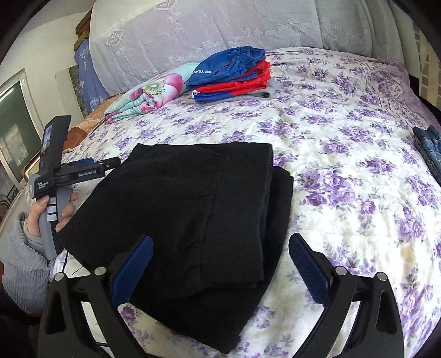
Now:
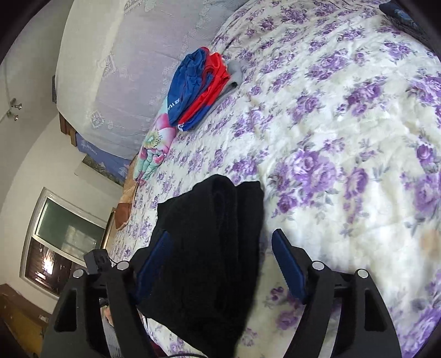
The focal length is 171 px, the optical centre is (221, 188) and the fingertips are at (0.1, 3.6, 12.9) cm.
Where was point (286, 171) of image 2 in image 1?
[317, 177]
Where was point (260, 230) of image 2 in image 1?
[288, 211]
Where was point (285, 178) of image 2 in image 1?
[315, 182]
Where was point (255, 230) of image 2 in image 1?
[290, 207]
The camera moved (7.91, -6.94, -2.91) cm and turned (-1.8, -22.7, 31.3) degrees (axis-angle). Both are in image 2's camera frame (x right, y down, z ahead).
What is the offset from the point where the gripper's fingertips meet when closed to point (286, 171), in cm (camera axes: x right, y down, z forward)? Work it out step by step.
Match in image 1: (317, 177)
Lens distortion: too large to triangulate
Estimated depth ≈ 14.7 cm
Right of the camera ≈ 5.9 cm
Down from the camera ≈ -1.5 cm
Offset = (right, down, depth) - fingertips = (5.9, -1.5, 14.7) - (0.1, 3.6, 12.9) = (5.8, -5.1, 1.8) cm
Between the fingers? no
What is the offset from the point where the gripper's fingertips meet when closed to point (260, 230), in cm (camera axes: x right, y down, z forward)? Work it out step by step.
Match in image 1: (288, 211)
Lens distortion: small
Corrected for the turn = (288, 211) rotated by (1.8, 22.7, -31.3) degrees = (384, 140)
Shift in x = 384 - 260 = 124 px
Pixels from centre = 384 - 221 = 163 px
Depth = (focal length · move right - pixels from centre · move ahead) / shift = (171 · 7.91 - 163 · (-2.91)) / 124 = (1352.61 - (-474.33)) / 124 = 1826.94 / 124 = 14.7 cm
Right of the camera ≈ 3.5 cm
Down from the camera ≈ 3.9 cm
Offset = (right, down, depth) - fingertips = (3.5, 3.9, 14.7) - (0.1, 3.6, 12.9) = (3.4, 0.3, 1.8) cm
Between the fingers? no
